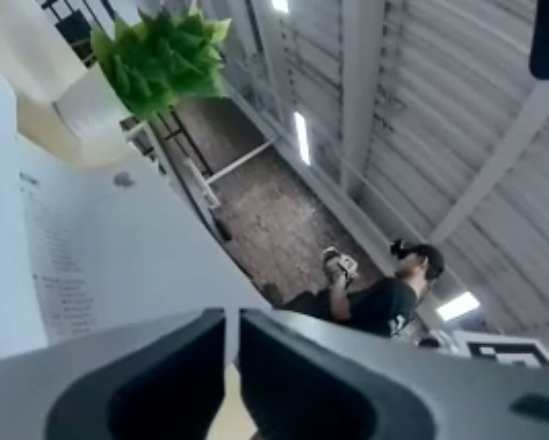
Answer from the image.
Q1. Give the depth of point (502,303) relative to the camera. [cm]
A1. Somewhere near 355.7 centimetres.

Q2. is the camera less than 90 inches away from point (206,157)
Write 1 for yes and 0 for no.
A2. 0

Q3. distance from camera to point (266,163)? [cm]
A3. Close to 466.4 centimetres.

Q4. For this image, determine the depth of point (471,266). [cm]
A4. 372.3 centimetres from the camera.

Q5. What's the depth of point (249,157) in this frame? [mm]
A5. That's 4570 millimetres.

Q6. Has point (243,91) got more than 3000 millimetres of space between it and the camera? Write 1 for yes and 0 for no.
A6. 1

